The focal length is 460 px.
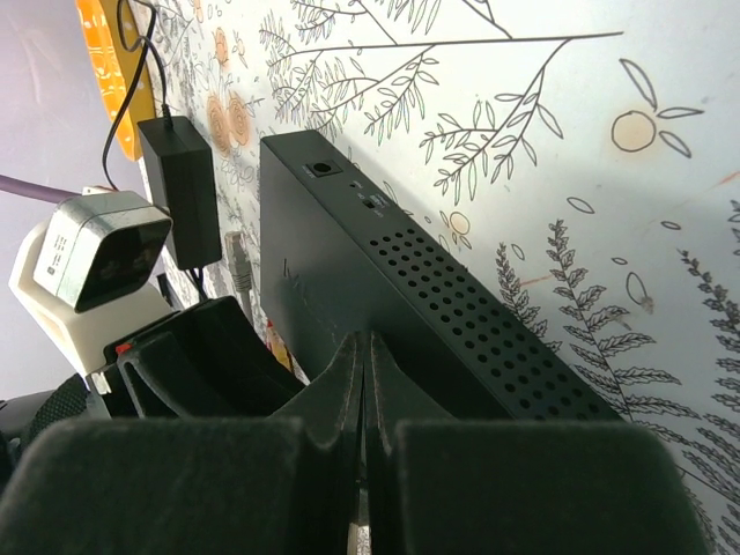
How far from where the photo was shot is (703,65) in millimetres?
77

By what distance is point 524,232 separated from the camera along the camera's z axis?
0.389 ft

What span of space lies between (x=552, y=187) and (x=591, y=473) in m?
0.089

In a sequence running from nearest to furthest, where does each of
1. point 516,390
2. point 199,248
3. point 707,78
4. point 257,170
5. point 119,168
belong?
point 707,78
point 516,390
point 257,170
point 199,248
point 119,168

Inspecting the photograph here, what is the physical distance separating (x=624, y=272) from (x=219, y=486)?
97mm

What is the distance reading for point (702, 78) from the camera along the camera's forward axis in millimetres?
77

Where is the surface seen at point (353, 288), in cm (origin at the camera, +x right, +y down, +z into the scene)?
(-0.6, 0.2, 15.1)

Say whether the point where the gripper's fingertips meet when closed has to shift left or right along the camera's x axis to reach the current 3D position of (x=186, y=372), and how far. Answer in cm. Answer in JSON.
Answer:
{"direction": "left", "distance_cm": 7.3}

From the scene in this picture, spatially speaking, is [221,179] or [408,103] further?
[221,179]

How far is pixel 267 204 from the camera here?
7.50 inches

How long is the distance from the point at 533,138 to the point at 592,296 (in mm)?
40

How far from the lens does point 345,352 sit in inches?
4.83

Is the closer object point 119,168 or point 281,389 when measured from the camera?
point 281,389

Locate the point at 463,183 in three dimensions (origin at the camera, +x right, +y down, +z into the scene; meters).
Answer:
(0.027, -0.029, 0.131)

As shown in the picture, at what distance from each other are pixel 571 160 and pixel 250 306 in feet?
0.924

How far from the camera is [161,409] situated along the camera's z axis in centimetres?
17.9

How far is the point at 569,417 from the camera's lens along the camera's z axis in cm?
10.9

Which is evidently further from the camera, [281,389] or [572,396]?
[281,389]

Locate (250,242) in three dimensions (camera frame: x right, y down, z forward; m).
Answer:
(-0.082, -0.028, 0.310)

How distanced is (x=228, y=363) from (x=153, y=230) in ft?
0.222

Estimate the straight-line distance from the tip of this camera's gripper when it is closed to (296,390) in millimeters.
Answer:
85

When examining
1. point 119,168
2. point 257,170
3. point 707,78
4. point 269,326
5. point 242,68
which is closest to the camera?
point 707,78

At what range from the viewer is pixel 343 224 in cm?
14.6

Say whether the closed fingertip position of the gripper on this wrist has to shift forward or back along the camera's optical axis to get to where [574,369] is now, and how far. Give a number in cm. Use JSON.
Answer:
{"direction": "back", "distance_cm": 3.1}

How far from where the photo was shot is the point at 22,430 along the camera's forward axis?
21.4cm

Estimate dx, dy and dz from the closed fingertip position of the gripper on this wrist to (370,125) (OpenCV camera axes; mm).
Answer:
(1, -74, 9)

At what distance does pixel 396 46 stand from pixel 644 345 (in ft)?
0.350
